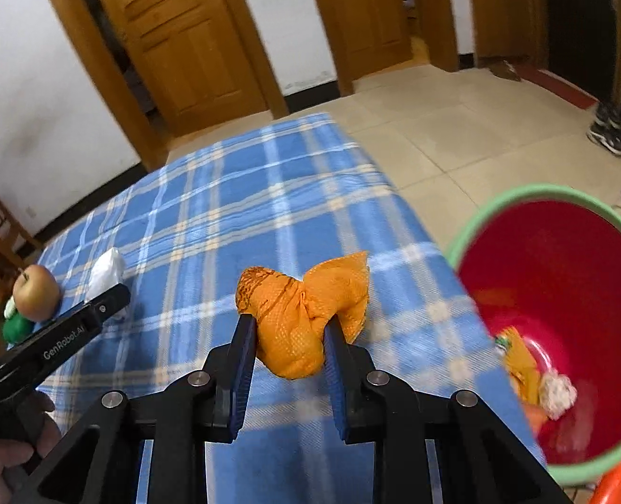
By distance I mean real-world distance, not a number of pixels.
Q: Estimate the distance that separates the spot at (82, 188) and the spot at (201, 49). No need to be exact. Reply in plain English.
A: The distance is about 1.3 meters.
Q: Is the spot at (248, 123) nearer to the point the photo was taken from than the spot at (445, 137)?
A: No.
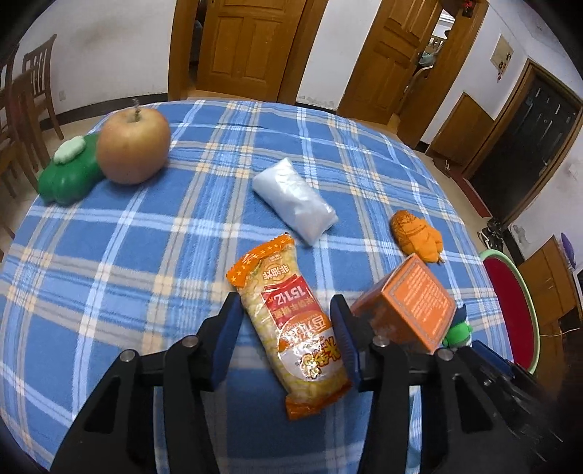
Q: Estimate the distance that separates the spot at (297, 147) and the spot at (379, 80). No need to be exact. Reply in plain English.
A: The distance is about 2.2 meters.
Q: Is the spot at (234, 164) nearer to the point the photo was taken from than the spot at (297, 147)?
A: Yes.
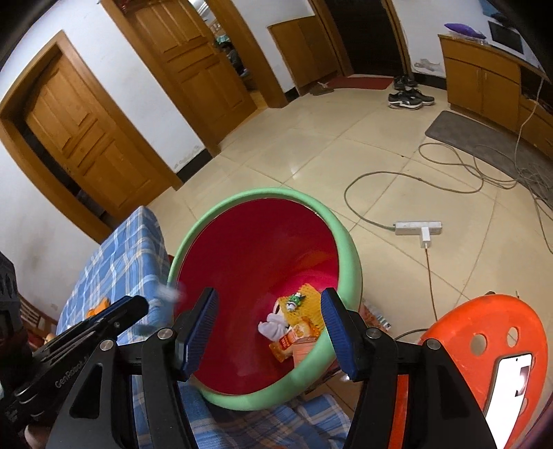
Q: Estimate the distance that separates the spot at (238, 251) and the spot at (283, 110). No need to be exact. Reply in plain English.
A: The distance is about 2.0 meters.
Q: Is the spot at (414, 287) nearer to the point the photo was taken from than the spot at (256, 182)?
A: Yes.
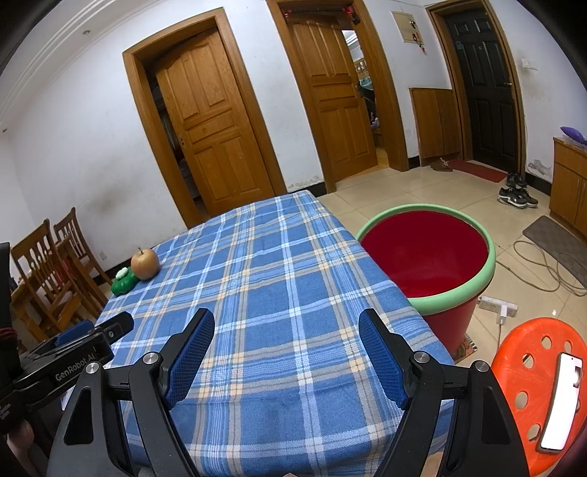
Q: Estimate the distance that separates the spot at (403, 258) and the spot at (461, 164). No need to be exact. Reply in plain English.
A: The distance is about 2.5 meters.
Q: Is the spot at (232, 200) nearer to the point the photo was taken from than the spot at (225, 377)?
A: No.
